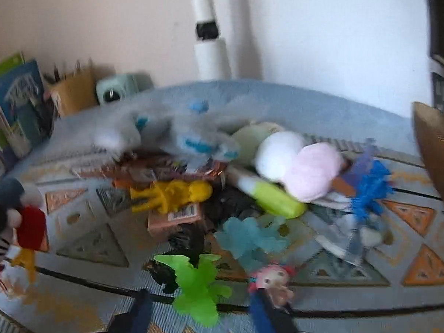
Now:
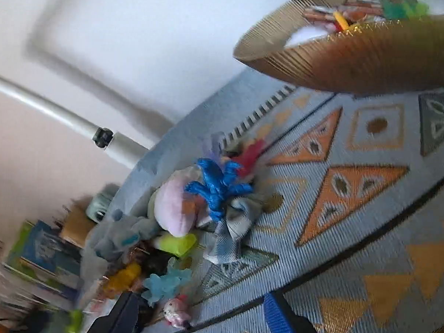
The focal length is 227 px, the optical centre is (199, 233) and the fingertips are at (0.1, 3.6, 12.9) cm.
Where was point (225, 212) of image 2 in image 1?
[364, 217]
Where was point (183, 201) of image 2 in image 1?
[336, 174]
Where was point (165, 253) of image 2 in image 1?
[248, 200]
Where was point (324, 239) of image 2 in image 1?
[419, 290]
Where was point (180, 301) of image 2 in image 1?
[287, 275]
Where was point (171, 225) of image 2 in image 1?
[297, 183]
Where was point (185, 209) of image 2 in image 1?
[332, 182]
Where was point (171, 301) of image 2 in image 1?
[279, 269]
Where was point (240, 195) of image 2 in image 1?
[373, 212]
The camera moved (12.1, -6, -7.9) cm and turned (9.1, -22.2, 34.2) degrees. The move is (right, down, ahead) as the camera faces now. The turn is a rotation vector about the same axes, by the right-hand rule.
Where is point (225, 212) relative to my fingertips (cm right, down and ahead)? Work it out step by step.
Same point in image 1: (364, 217)
Lens distortion: too large to triangulate
Estimated depth ≈ 16.7 cm
Right of the camera = (x − centre x) × depth / focal length = (225 − 199) × 16.7 / 227 = 1.9 cm
Down from the camera = (y − centre y) × depth / focal length = (212 − 233) × 16.7 / 227 = -1.5 cm
From the fingertips = (right, down, depth) − fingertips = (1.9, -1.5, 16.7) − (0.1, 3.6, 12.9) = (1.8, -5.1, 3.8) cm
Between the fingers? no
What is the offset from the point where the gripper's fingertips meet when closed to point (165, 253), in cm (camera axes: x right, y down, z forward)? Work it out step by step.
Same point in image 1: (248, 200)
Lens distortion: small
With the camera's turn undone = (248, 200) rotated by (-9.1, 22.2, -34.2) degrees = (324, 180)
Parallax in x = 324 − 165 = 159 px
Pixels from centre = 324 − 199 = 125 px
Depth = (focal length × move right − pixels from centre × move ahead) / parallax = (227 × 12.1 − 125 × (-7.9)) / 159 = (2746.7 − (-987.5)) / 159 = 3734.2 / 159 = 23.5 cm
Right of the camera = (x − centre x) × depth / focal length = (165 − 199) × 23.5 / 227 = -3.5 cm
Down from the camera = (y − centre y) × depth / focal length = (253 − 233) × 23.5 / 227 = 2.1 cm
From the fingertips = (right, down, depth) − fingertips = (-3.5, 2.1, 23.5) − (0.1, 3.6, 12.9) = (-3.6, -1.5, 10.6) cm
Between the fingers? no
